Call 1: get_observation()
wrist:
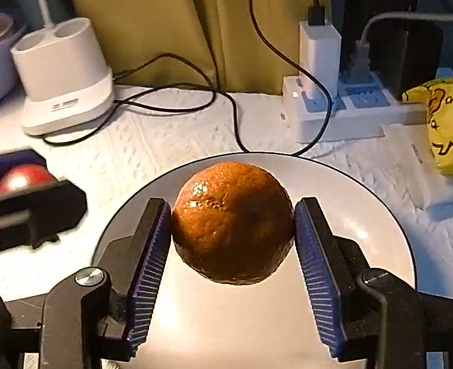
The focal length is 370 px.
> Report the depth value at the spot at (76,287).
79 millimeters.
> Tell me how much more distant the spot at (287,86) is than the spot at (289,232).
200 millimeters.
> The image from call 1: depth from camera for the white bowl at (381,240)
206 millimeters.
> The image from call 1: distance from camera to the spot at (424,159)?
250 millimeters.
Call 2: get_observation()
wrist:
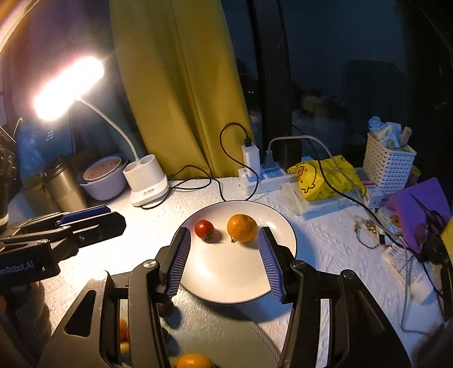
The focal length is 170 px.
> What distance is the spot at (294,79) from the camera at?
335 millimeters.
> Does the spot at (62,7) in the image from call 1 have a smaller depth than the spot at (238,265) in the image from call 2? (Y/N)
N.
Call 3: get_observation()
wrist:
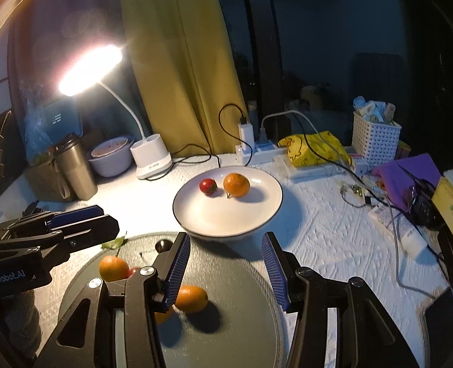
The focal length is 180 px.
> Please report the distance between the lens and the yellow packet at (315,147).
321 millimeters.
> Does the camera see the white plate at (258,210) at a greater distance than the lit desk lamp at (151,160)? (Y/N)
N.
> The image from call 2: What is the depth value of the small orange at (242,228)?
233 millimeters.
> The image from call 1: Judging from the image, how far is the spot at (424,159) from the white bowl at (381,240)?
87 millimeters.
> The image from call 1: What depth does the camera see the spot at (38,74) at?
327 millimeters.
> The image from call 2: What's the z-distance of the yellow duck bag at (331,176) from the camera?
258 millimeters.
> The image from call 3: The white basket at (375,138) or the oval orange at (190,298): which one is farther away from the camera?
The white basket.
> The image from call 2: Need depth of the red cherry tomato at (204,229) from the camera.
255 millimeters.
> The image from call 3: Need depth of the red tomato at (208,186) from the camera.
325 millimeters.
